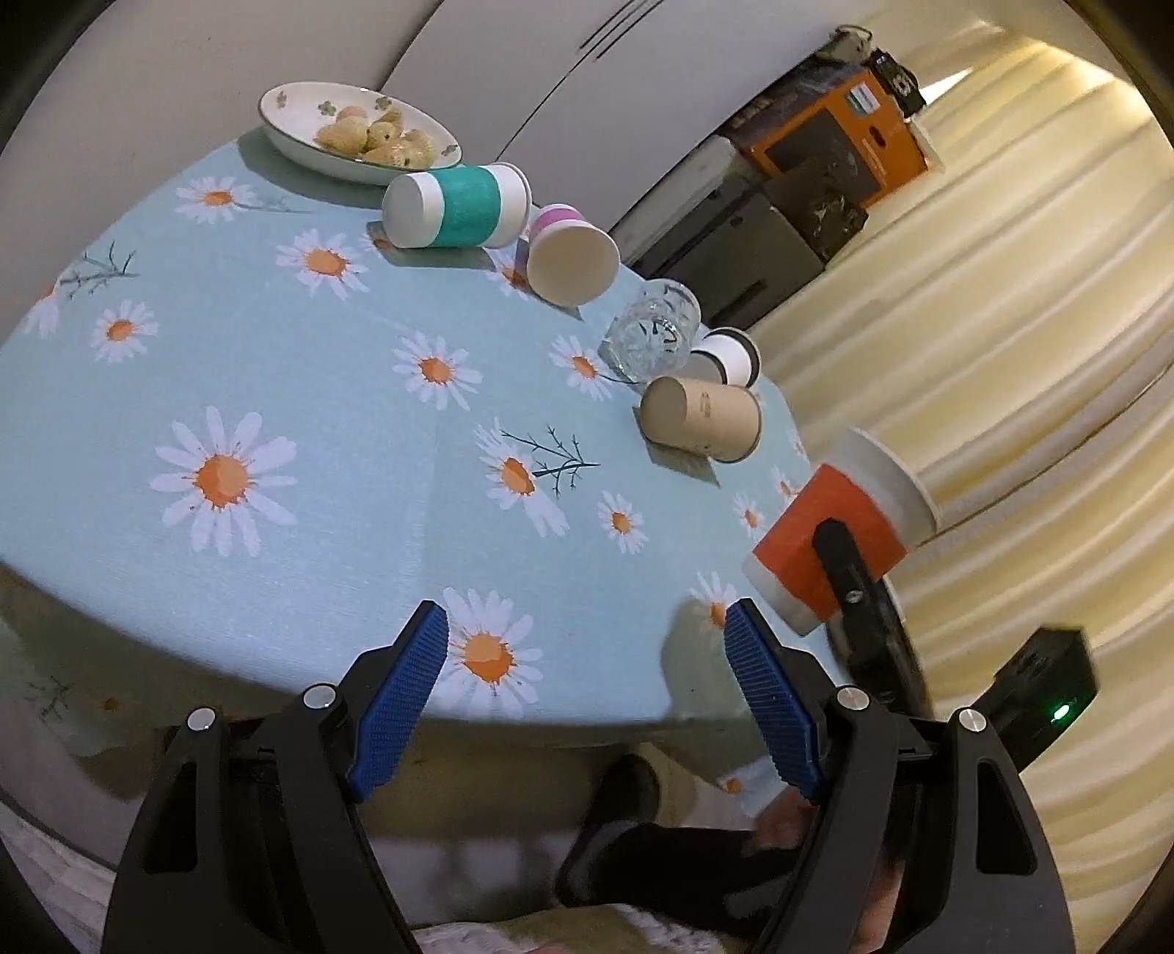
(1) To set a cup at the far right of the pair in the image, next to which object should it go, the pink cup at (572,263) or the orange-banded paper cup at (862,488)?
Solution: The orange-banded paper cup.
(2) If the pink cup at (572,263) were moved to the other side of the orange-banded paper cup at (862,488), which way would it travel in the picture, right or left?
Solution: Right.
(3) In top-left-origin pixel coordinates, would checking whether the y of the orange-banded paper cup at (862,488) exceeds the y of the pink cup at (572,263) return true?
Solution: Yes.
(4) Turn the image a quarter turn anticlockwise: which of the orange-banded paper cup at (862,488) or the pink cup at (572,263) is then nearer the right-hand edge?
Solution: The orange-banded paper cup.
